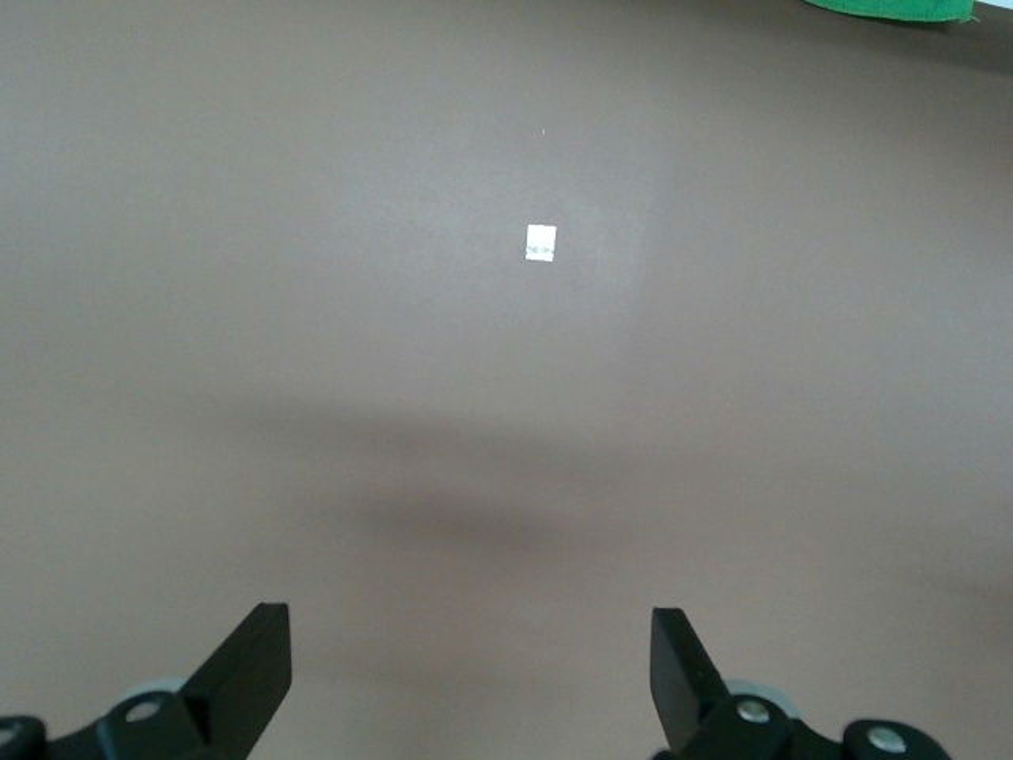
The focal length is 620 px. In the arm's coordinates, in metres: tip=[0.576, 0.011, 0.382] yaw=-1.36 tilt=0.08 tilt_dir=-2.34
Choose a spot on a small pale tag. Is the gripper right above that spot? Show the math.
Small pale tag: at (543, 246)
Spot straight below the gripper: (481, 391)
Gap right in the image ≈ 0.058 m
Gap up in the image ≈ 0.127 m
Image right, in the arm's axes = (cos(yaw), sin(yaw)) = (cos(-1.36), sin(-1.36)) = (0.209, -0.978)
Image up, in the arm's axes = (-sin(yaw), cos(yaw)) = (0.978, 0.209)
Move = gap right × image right + gap up × image up = 0.058 × (0.209, -0.978) + 0.127 × (0.978, 0.209) = (0.136, -0.030) m
New position = tip + move = (0.576, 0.011) + (0.136, -0.030) = (0.712, -0.019) m
Distance to move = √(0.136² + (-0.030)²) = 0.139 m
Lined up (within 0.02 m)? 0.139 ≥ 0.02, so no
